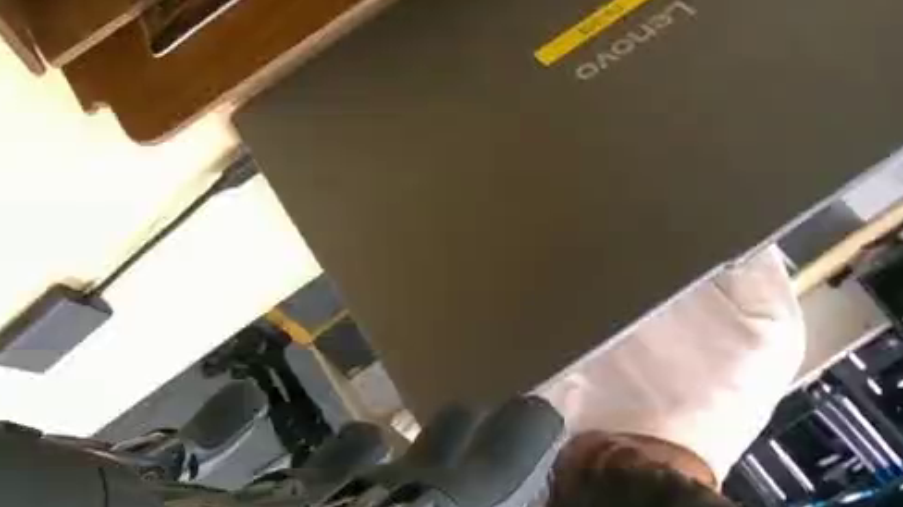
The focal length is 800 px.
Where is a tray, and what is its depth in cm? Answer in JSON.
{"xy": [185, 32], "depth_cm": 20.8}
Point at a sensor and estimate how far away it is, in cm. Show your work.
Position in the image: (52, 328)
Opposite edges: (4, 366), (88, 295)
Size in the image = sqrt((88 - 4)**2 + (366 - 295)**2) = 110 px
Real size ~ 7.3 cm
Depth = focal length * real size / size in the image = 800 * 7.3 / 110 = 53.1 cm
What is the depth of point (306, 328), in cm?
258.5
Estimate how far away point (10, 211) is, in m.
0.438
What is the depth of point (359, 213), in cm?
36.4
